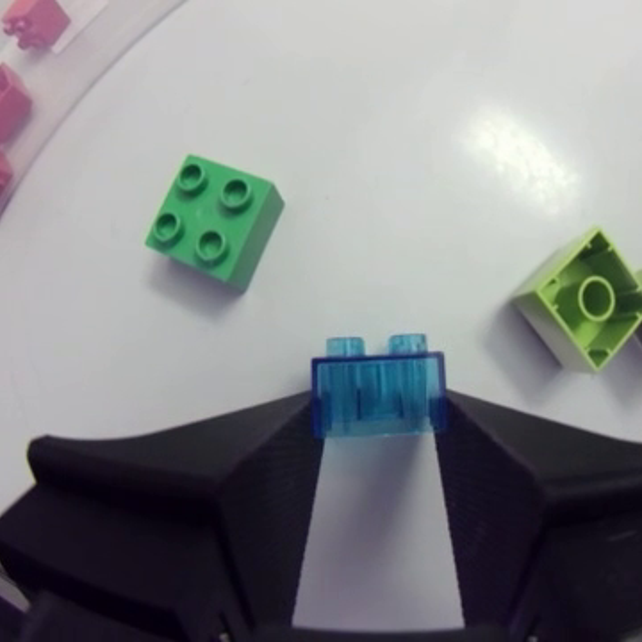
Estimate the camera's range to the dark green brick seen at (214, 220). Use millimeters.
108mm
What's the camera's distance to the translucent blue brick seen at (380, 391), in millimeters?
93mm
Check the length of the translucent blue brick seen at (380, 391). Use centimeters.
3.2cm
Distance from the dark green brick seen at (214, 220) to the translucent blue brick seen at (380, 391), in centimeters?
6.7cm
